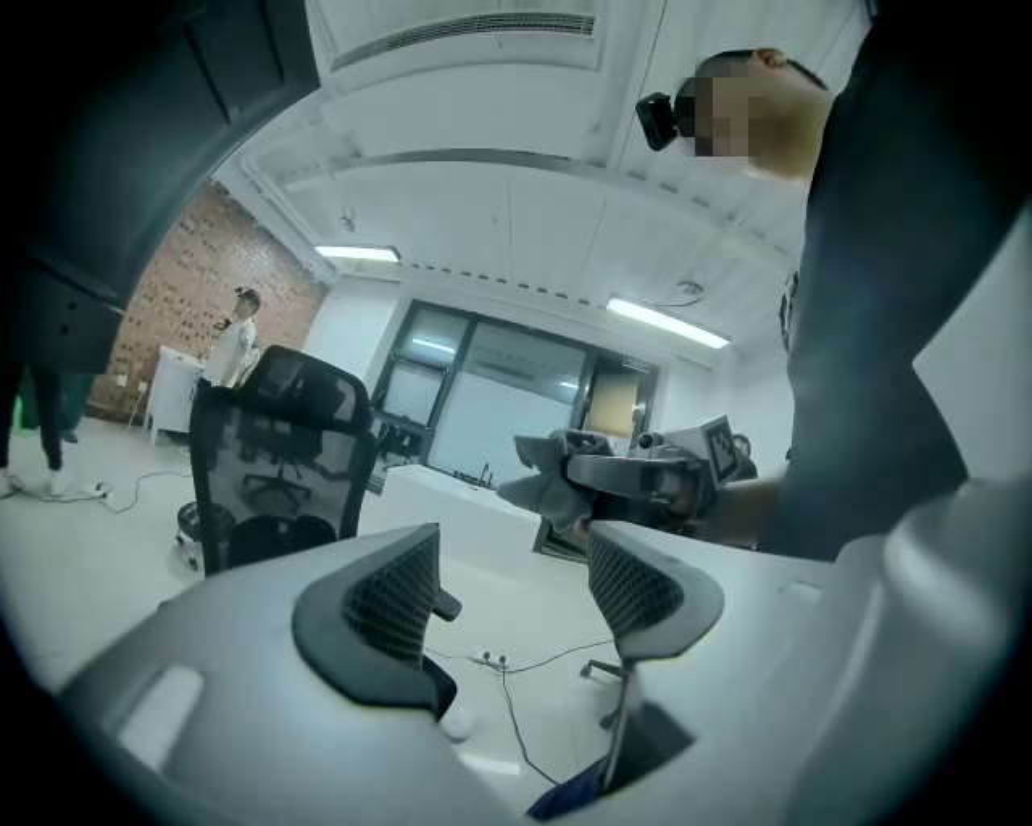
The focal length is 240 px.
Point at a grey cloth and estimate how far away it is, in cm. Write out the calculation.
Location: (545, 494)
Edges: (540, 513), (568, 431)
Apparent size = √((568 - 540)² + (513 - 431)²) = 87 px
Real size ≈ 7.3 cm
Distance from the camera = focal length · real size / apparent size = 240 · 7.3 / 87 = 20.1 cm
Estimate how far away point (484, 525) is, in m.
2.02
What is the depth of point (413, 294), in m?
3.21
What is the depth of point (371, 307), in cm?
298.5
